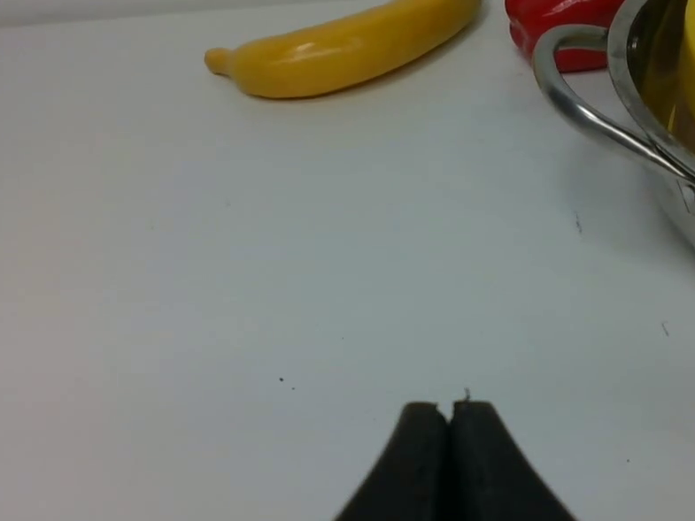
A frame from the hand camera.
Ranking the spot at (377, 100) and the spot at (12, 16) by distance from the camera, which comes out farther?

The spot at (12, 16)

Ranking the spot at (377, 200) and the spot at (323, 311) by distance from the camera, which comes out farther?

The spot at (377, 200)

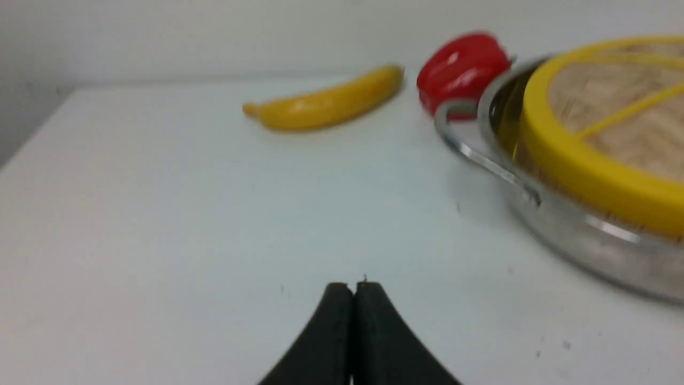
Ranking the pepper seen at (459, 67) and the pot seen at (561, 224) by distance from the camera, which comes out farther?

The pepper

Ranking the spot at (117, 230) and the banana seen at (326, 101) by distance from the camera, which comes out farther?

The banana seen at (326, 101)

